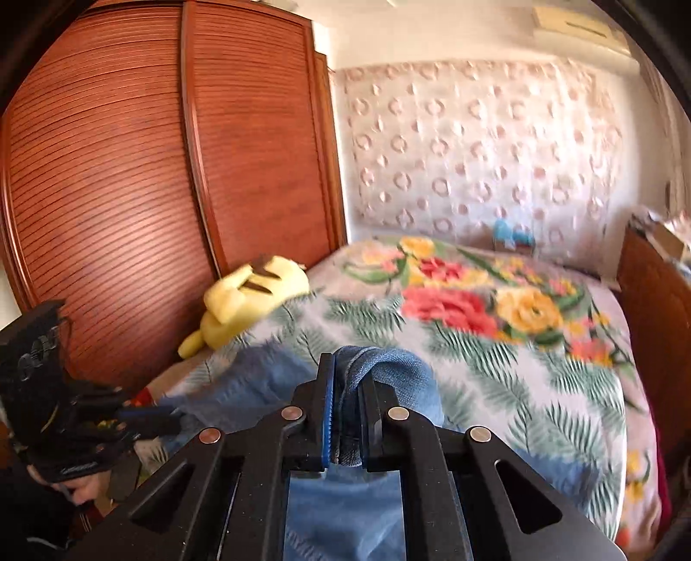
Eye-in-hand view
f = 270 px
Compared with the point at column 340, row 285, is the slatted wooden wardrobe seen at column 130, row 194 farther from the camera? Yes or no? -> No.
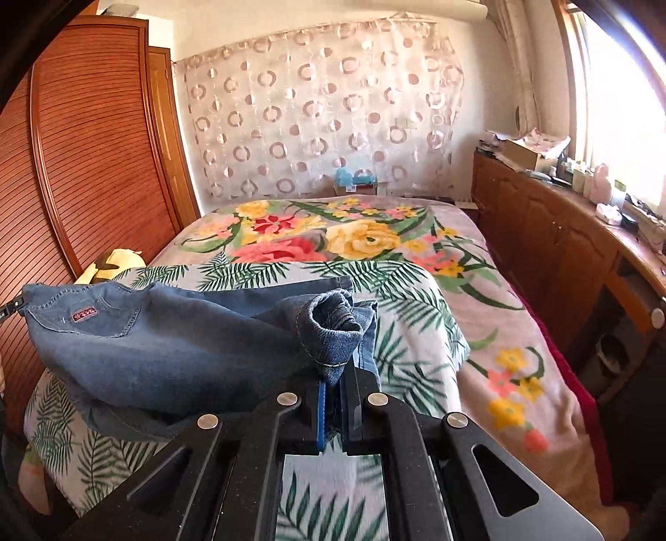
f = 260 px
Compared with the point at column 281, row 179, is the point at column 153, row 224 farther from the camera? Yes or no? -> No.
